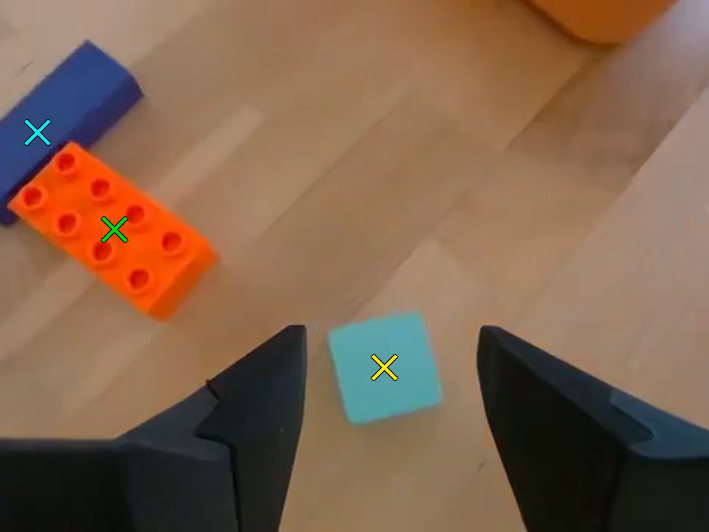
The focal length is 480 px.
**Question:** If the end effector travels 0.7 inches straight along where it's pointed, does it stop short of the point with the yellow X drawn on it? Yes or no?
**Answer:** yes

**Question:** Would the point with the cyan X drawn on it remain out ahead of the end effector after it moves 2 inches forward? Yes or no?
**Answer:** yes

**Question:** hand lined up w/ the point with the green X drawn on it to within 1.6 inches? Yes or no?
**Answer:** no

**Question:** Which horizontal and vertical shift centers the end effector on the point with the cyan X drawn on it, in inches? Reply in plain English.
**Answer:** Shift 4.9 inches left and 1.7 inches up.

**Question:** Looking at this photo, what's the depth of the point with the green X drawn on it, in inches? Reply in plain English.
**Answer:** It's roughly 6.6 inches from the lens.

